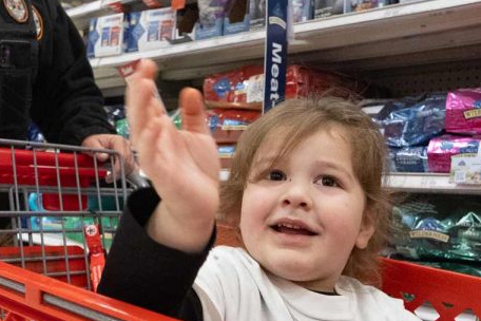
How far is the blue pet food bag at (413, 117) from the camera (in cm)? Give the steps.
Edge pixels: (372, 117), (446, 106)
True span ≈ 24.0 cm
Span in the image = √((446 - 372)² + (117 - 106)²) = 75 px
Focal length ≈ 640 px
Distance from the camera = focal length · true span / span in the image = 640 · 24.0 / 75 = 204.8 cm
